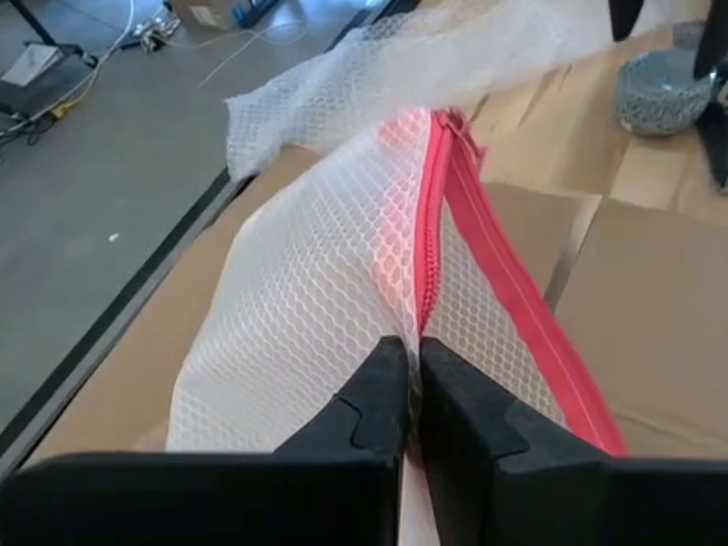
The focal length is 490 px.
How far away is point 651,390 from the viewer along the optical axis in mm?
260

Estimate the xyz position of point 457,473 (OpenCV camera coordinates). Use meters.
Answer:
(0.013, 0.029, 0.071)

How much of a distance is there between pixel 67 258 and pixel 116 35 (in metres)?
1.849

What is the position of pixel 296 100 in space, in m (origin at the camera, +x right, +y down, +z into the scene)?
(-0.065, -0.167, 0.477)

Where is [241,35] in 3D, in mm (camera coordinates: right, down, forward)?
(-689, -1338, 2767)

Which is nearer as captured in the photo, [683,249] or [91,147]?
[683,249]

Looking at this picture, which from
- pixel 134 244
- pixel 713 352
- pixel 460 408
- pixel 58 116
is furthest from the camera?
pixel 58 116

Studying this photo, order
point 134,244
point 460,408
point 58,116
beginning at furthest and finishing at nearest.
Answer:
point 58,116, point 134,244, point 460,408

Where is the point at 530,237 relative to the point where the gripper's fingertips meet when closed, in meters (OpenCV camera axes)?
(0.104, -0.045, 0.229)

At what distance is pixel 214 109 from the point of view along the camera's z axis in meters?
2.384

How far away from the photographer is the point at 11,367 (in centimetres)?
174.8

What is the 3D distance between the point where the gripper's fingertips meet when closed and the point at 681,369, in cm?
22.4

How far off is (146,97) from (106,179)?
2.063ft

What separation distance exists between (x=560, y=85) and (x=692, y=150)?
125mm

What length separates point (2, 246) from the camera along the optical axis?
86.90 inches

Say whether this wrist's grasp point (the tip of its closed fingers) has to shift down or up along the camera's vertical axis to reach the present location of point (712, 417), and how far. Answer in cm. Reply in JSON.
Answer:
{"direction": "down", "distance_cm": 5.3}

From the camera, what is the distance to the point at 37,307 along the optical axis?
1.904m

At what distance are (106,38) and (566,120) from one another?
11.593 feet

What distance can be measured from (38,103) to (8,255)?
1206 mm

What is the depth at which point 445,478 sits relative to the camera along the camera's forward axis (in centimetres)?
7.7

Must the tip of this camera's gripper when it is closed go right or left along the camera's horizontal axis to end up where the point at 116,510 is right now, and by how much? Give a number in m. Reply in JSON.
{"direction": "left", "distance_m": 0.028}

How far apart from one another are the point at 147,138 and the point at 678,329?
2558 millimetres

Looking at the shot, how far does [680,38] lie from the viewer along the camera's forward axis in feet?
1.358

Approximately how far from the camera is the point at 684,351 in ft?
0.877

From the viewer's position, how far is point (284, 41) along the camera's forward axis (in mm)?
2588

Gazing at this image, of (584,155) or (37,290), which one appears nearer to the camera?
(584,155)

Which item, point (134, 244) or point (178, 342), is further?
point (134, 244)
